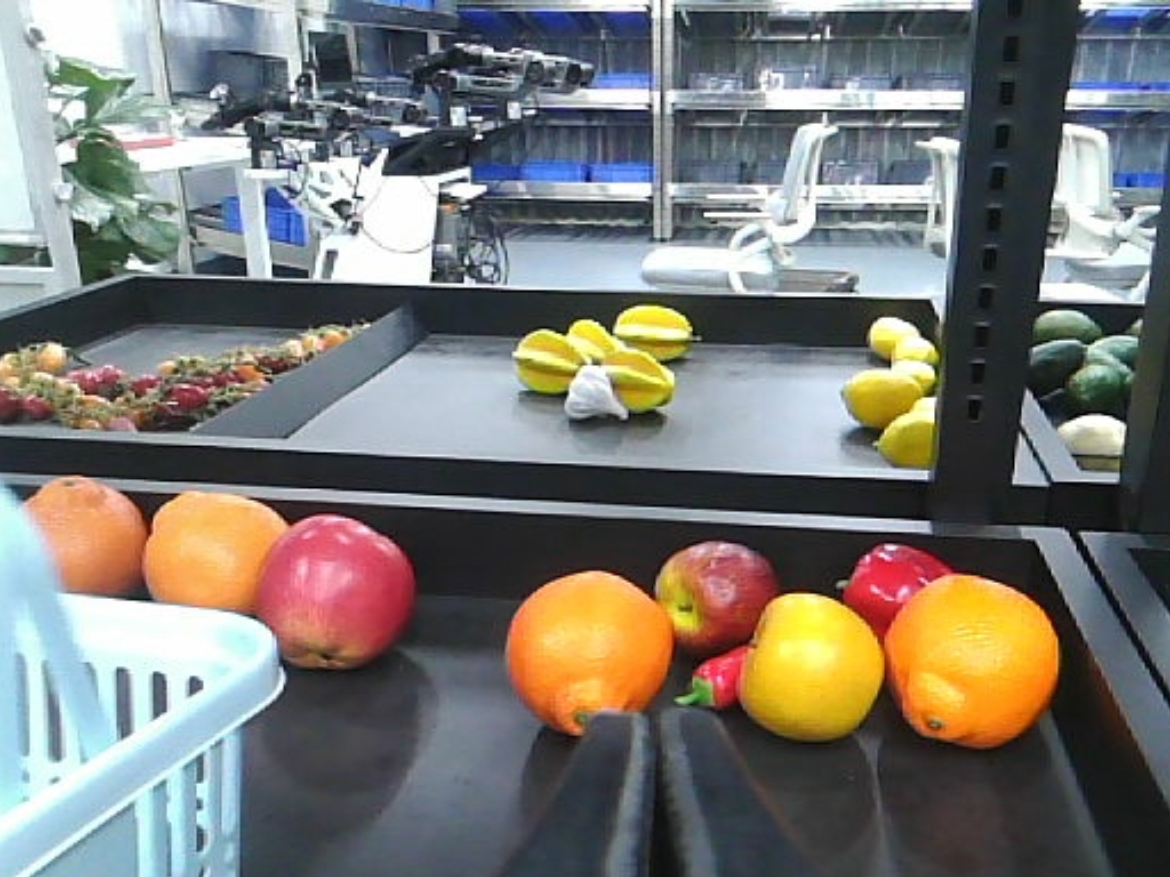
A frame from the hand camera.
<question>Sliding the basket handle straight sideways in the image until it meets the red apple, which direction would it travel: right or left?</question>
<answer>right</answer>
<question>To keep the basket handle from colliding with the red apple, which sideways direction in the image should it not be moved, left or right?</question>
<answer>right</answer>
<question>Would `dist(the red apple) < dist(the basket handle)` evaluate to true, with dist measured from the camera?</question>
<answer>no</answer>
